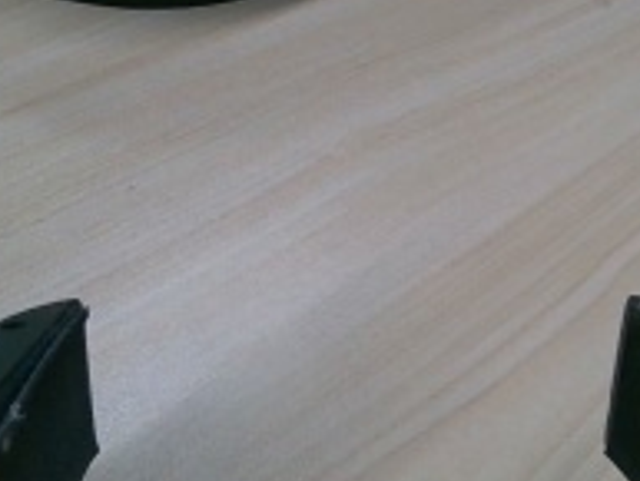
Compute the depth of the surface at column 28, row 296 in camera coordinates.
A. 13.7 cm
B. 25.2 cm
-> A
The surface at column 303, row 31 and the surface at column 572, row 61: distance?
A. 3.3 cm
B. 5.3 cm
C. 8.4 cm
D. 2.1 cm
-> C
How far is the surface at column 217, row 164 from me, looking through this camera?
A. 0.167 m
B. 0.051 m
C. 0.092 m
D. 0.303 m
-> A
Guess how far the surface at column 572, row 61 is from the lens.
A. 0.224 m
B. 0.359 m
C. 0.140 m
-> A
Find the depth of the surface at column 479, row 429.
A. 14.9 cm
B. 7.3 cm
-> A
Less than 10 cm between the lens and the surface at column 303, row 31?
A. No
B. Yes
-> A
